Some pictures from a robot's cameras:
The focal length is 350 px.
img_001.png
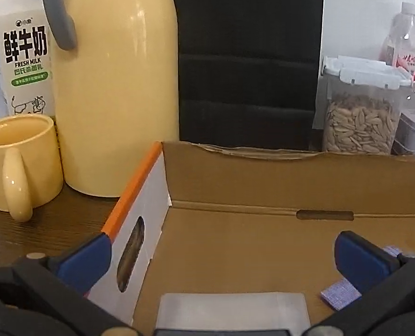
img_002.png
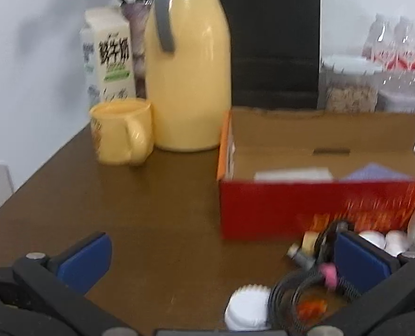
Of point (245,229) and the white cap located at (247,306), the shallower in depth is the white cap located at (247,306).
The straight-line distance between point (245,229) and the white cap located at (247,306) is 10.0 centimeters.
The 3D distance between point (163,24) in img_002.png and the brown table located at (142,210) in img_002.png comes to 24.9 centimeters.
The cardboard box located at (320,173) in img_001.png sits 31.5 centimeters from the camera.
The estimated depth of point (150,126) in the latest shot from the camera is 54.1 centimeters.
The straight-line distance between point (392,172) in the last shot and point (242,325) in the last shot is 33.2 centimeters.
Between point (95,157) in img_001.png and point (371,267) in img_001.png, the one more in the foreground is point (371,267) in img_001.png.
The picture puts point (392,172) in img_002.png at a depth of 44.4 centimeters.
